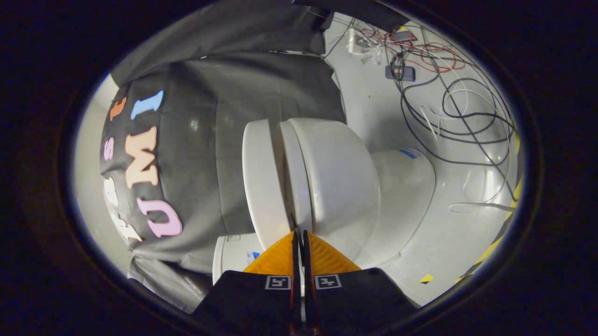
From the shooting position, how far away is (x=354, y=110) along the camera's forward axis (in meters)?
0.651

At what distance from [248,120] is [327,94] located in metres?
0.445

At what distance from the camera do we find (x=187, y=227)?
64.1 centimetres

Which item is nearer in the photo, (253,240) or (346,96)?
(253,240)

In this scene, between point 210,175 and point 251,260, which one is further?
point 210,175

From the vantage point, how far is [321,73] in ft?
2.283

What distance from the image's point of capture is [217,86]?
23.66 inches

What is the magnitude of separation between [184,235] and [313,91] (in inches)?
47.47

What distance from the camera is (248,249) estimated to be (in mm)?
456

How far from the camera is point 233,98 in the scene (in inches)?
24.99

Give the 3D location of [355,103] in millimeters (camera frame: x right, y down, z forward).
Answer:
(251, -387, 627)

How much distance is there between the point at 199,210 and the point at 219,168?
290mm

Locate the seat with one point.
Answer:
(295, 177)

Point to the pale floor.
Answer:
[449, 243]

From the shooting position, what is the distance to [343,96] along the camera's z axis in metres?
0.709

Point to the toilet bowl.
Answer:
(344,186)

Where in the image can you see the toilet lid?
[261,181]

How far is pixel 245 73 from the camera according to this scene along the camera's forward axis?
2.020ft

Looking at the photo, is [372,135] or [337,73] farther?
[337,73]

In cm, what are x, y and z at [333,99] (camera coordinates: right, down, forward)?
(16.9, -46.2, 72.4)

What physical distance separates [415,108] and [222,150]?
31.62 inches
